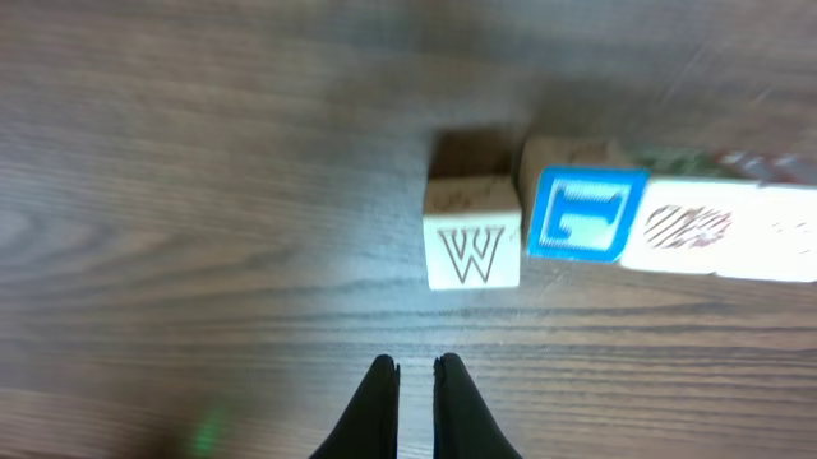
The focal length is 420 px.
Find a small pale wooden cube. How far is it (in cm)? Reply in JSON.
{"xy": [472, 212], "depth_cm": 12.7}
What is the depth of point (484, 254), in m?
0.13
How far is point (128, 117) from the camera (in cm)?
15.2
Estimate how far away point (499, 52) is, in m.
0.13
